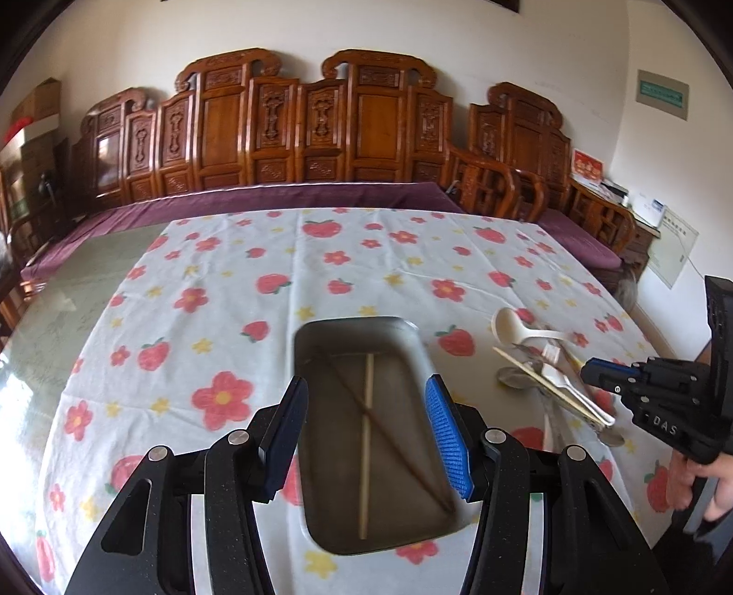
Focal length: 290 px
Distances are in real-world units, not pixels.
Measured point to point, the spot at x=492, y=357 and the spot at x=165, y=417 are 38.0 centimeters apart.
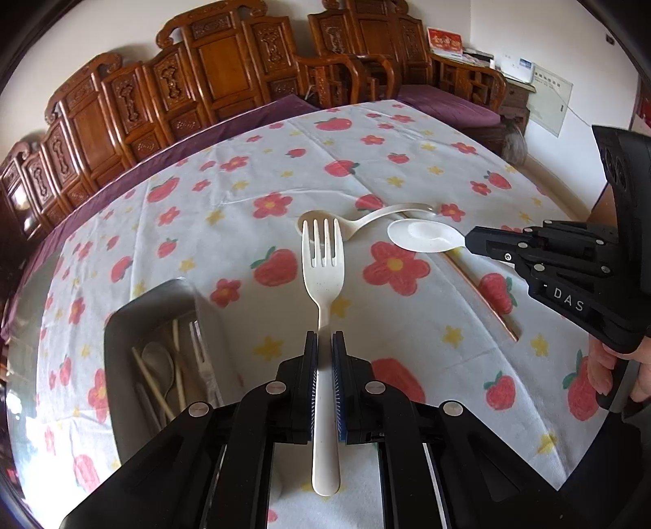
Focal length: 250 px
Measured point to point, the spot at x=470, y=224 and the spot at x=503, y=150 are 146.8 centimeters apart.
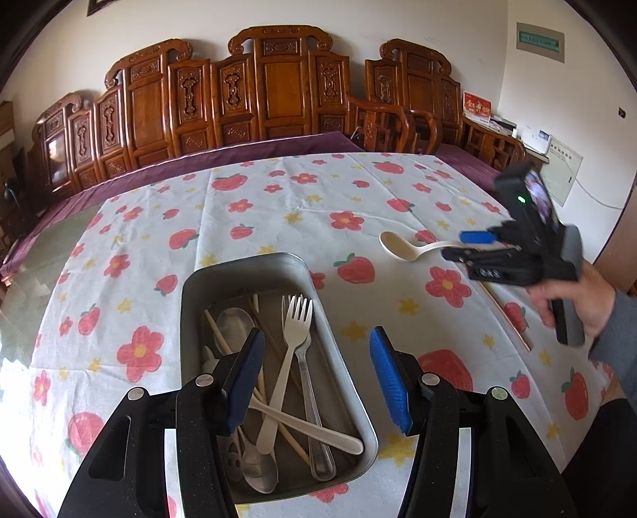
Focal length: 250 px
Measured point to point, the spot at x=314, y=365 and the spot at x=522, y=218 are 23.3 centimeters apart.
